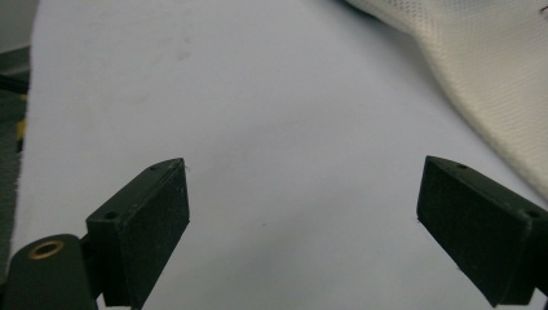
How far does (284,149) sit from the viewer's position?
0.17 meters

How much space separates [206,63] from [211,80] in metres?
0.02

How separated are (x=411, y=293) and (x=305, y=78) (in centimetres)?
15.2

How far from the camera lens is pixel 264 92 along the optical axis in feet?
0.67

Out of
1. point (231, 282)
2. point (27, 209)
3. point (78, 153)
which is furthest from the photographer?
point (78, 153)

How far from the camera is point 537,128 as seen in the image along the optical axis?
0.17 meters

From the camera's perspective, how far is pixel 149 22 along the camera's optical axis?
267 mm

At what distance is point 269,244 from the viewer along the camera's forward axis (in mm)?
142

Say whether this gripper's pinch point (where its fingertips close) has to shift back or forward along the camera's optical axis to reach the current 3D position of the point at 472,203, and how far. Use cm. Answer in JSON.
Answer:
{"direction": "back", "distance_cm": 4.0}

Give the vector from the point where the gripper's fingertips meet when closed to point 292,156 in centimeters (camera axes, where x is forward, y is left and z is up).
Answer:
(5.8, -0.2, 0.5)

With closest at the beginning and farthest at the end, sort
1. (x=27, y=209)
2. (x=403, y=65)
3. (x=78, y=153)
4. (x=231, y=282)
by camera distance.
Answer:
(x=231, y=282)
(x=27, y=209)
(x=78, y=153)
(x=403, y=65)

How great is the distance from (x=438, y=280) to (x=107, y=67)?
0.27m

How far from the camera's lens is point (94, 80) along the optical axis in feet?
0.73

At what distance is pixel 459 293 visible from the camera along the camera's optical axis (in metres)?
0.12

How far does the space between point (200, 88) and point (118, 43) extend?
0.11 m

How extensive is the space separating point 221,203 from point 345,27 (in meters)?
0.19

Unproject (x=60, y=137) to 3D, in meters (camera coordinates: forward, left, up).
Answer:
(0.190, 0.145, 0.012)

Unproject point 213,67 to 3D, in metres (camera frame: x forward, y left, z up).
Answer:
(0.223, 0.047, 0.069)

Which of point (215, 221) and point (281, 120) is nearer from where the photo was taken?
point (215, 221)

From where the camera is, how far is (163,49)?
0.24m

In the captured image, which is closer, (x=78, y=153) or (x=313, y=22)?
(x=78, y=153)

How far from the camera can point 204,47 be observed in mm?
240

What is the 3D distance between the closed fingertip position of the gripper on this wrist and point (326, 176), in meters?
0.05

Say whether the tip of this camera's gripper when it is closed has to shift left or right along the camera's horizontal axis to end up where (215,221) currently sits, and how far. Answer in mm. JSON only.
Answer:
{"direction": "left", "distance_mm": 42}

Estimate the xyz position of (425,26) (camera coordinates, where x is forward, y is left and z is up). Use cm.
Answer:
(18.9, -10.4, 8.7)

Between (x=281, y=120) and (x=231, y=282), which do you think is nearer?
(x=231, y=282)

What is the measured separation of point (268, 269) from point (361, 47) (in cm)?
18.7
